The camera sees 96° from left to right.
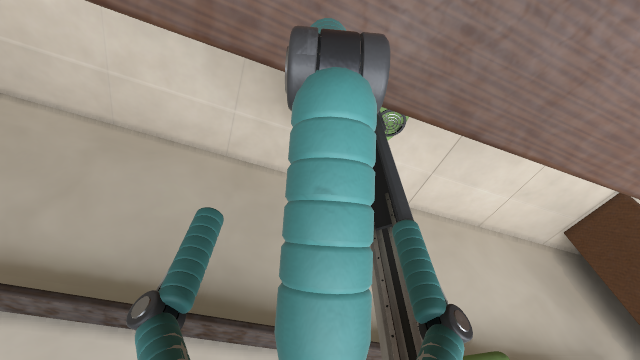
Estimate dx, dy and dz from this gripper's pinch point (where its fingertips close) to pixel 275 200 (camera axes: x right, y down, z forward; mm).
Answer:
(-238, 112, 1426)

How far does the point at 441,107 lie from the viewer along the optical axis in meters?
0.57

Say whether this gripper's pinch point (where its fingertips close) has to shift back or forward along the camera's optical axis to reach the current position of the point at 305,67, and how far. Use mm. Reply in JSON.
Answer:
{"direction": "back", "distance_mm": 87}

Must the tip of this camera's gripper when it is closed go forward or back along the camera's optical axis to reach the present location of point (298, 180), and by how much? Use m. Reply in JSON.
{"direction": "back", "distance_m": 0.090}

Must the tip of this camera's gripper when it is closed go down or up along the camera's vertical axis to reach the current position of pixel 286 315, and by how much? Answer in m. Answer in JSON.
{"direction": "down", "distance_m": 0.019}

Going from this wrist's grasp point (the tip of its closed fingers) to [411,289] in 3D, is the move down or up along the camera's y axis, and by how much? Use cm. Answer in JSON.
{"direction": "down", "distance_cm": 4.8}

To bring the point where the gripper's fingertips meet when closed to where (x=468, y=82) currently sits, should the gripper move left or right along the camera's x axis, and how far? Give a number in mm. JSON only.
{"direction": "right", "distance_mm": 278}

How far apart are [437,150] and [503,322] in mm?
961

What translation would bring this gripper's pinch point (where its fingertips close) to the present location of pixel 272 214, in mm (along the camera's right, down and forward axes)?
(-241, 178, 1346)

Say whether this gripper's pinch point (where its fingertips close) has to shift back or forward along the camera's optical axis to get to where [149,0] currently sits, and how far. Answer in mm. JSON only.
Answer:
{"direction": "forward", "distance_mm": 320}

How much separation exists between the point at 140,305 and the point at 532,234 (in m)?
2.63

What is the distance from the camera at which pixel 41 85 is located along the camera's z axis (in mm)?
1411

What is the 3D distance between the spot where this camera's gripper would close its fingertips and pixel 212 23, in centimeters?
45.9

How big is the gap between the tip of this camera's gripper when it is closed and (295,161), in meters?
0.09

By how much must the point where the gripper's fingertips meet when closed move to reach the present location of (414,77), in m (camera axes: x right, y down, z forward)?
(0.176, -0.187, 0.397)

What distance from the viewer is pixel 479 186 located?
1829mm

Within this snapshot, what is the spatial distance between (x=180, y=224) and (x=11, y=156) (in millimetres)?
748

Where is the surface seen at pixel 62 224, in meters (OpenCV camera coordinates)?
(-0.964, 0.167, 1.079)

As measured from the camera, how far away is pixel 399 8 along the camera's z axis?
457 millimetres

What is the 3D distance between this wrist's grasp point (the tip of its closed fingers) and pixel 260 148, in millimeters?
1562
